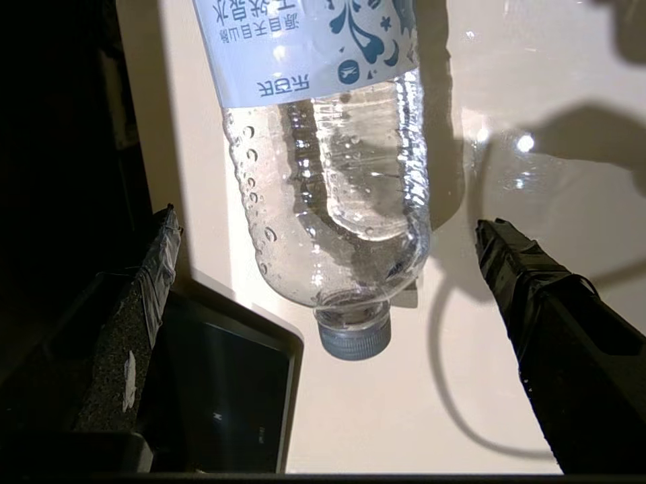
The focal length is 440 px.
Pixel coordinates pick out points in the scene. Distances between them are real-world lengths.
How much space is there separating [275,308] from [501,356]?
13.4cm

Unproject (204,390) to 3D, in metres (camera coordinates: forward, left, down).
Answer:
(0.347, 0.096, 0.121)

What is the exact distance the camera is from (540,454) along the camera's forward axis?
25.0cm

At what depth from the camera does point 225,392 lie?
0.34 m

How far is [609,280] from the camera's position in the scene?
0.19 meters

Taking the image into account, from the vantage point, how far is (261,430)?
13.85 inches

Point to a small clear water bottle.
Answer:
(329, 169)

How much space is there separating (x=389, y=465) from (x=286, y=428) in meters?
0.09

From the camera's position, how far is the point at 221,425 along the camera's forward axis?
0.37 m

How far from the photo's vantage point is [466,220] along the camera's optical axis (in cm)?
20.2

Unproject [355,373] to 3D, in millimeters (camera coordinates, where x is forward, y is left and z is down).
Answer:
(286, -21, 86)

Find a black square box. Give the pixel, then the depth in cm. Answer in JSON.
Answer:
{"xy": [220, 397], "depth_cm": 34.5}

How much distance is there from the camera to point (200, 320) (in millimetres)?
311

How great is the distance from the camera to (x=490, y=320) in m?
0.22
